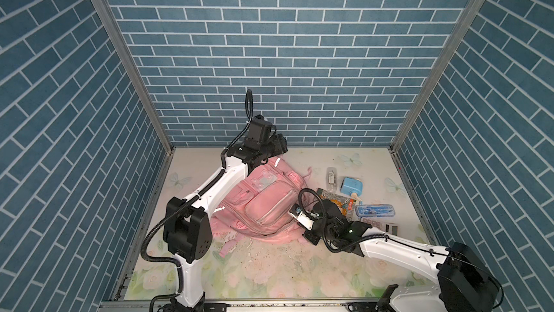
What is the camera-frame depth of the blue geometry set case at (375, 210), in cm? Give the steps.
True span ≈ 16.1 cm
Edge pixels: (356, 210), (394, 210)
Span in pixels = 394 − 356 = 38 px
Focal length ≈ 240 px
Distance = focal length × true span ÷ span in pixels = 240 × 16.1 ÷ 38 = 101.7 cm
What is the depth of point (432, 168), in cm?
99.6
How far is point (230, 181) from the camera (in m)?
0.582
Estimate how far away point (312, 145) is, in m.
1.280
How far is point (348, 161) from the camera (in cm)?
118.9
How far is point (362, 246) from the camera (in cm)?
58.8
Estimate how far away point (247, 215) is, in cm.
91.8
